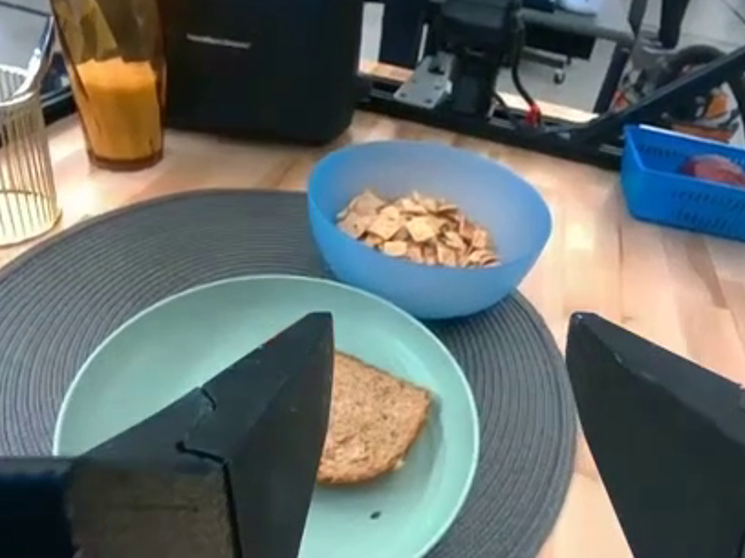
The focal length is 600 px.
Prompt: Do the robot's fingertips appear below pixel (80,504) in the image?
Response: no

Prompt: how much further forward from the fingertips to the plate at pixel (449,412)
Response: approximately 16.7 cm

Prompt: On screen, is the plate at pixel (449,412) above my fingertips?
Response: no

